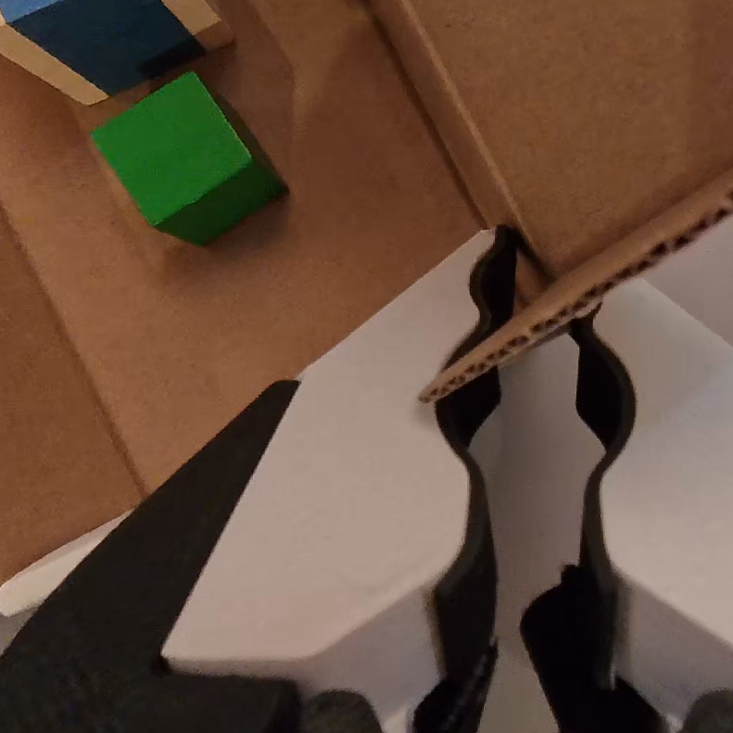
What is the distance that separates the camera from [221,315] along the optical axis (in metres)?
0.19

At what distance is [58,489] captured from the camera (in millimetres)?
167

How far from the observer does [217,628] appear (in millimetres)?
72

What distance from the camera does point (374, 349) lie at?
0.335 ft

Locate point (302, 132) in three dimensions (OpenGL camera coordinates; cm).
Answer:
(-1.3, 5.8, -18.5)

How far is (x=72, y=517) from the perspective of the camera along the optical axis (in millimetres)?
166

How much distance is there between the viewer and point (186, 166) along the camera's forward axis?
0.535 ft

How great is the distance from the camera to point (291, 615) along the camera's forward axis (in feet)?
0.23

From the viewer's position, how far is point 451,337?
0.335 feet

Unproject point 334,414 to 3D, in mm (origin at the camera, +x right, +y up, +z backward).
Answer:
(-2, -5, -93)

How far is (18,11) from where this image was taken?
6.03 inches
